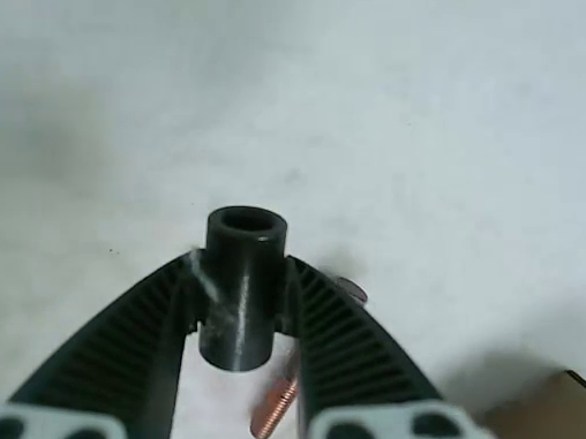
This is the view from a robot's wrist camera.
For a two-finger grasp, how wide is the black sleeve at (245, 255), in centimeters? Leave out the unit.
2

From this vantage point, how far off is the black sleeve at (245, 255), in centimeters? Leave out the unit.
12

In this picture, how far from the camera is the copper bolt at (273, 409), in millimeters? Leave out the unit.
195

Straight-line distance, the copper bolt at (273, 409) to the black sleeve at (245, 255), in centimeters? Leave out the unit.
10

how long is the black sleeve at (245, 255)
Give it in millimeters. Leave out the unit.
40

